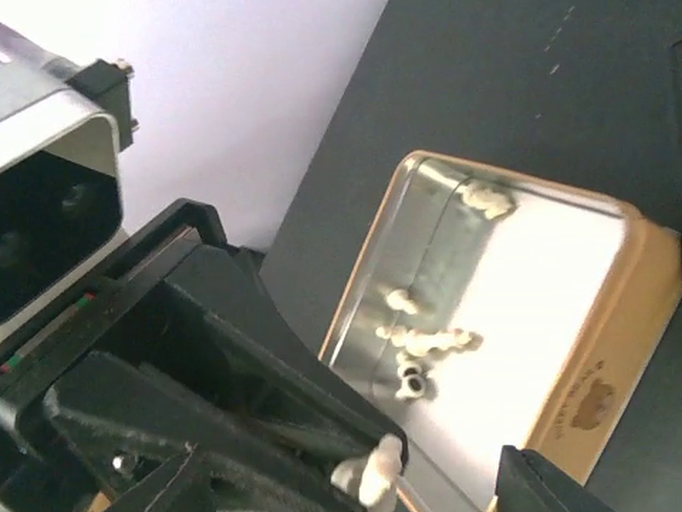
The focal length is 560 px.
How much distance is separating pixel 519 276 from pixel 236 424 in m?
0.248

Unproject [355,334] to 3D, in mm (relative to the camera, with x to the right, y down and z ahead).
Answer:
(11, 58, 406)

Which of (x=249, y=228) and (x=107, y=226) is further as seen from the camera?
(x=249, y=228)

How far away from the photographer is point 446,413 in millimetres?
356

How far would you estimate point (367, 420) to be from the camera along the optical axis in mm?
136

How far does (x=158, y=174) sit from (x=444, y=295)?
0.411 metres

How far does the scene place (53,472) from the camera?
14.8 centimetres

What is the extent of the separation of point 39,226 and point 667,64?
313mm

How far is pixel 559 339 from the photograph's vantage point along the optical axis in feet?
0.998

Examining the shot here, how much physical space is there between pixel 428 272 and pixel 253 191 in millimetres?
359

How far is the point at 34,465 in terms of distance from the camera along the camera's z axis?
0.144m

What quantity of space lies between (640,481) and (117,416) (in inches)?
9.23

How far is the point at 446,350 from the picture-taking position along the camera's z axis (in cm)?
37.3

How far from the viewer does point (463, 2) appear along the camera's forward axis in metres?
0.471

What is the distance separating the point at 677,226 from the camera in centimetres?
25.6

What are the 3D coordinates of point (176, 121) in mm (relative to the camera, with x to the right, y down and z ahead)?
(-186, -152, 638)

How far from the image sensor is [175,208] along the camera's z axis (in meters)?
0.184

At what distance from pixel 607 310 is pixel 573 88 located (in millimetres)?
170

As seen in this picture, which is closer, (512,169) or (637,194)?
(637,194)

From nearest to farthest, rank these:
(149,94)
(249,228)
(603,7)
(603,7), (149,94), (249,228)

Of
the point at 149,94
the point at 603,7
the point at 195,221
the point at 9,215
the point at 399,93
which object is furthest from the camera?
the point at 149,94

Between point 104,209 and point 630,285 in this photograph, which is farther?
point 630,285

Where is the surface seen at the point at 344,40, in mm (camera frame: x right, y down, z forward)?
(4, -252, 665)
